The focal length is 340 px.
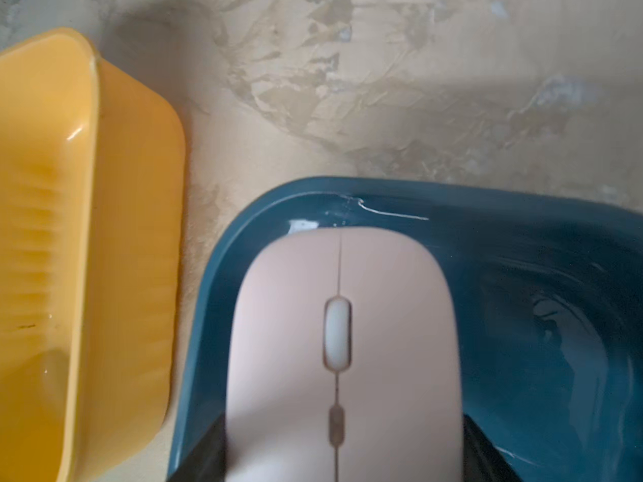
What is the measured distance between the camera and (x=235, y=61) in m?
0.22

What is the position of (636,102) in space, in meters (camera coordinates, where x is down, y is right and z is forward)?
(-0.050, 0.122, 0.125)

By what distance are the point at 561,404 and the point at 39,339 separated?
1.151 feet

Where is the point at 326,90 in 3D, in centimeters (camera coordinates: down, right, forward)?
(-7.7, 0.4, 19.1)

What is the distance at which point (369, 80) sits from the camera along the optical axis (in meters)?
0.18

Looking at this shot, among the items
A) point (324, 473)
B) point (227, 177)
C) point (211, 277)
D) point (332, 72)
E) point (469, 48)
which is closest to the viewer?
point (324, 473)

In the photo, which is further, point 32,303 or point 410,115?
point 32,303

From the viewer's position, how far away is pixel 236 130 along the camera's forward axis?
218 millimetres

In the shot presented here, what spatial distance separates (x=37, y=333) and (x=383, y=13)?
0.33 m

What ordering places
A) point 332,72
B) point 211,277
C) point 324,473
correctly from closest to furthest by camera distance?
point 324,473 < point 211,277 < point 332,72

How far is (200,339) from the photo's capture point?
13.6 centimetres

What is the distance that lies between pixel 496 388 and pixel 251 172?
0.17 meters

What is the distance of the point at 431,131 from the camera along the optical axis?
0.16 meters

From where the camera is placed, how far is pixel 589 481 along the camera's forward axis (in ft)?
0.40

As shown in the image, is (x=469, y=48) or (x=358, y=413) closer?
(x=358, y=413)

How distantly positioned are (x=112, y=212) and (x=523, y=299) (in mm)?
199

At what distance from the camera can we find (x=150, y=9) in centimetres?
26.9

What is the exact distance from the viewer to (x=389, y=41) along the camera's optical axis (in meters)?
0.18

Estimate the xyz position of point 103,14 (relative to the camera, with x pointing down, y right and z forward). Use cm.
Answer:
(-17.5, -18.0, 30.0)

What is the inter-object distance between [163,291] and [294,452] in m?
0.17

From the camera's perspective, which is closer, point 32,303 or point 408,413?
point 408,413

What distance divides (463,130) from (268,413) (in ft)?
0.45

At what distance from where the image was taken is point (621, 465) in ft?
0.38
